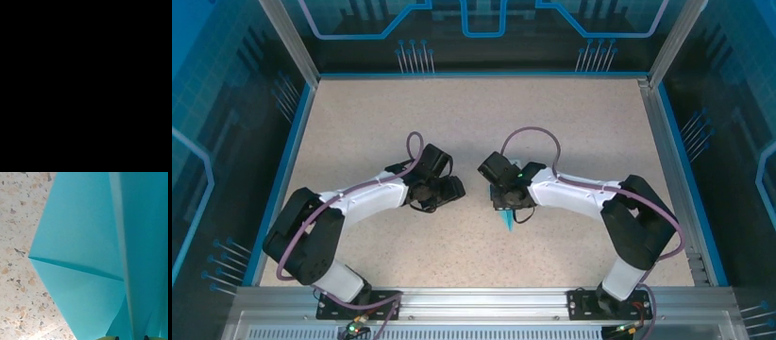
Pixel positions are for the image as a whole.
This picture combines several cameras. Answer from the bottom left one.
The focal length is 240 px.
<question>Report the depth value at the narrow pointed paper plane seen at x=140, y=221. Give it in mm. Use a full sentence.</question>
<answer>The depth of the narrow pointed paper plane seen at x=140, y=221 is 113 mm.</answer>
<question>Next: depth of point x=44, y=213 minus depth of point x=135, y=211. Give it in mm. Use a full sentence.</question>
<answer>Along the depth axis, point x=44, y=213 lies beyond point x=135, y=211 by 21 mm.</answer>
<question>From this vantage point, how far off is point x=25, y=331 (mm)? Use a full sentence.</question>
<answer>Point x=25, y=331 sits 143 mm from the camera.</answer>
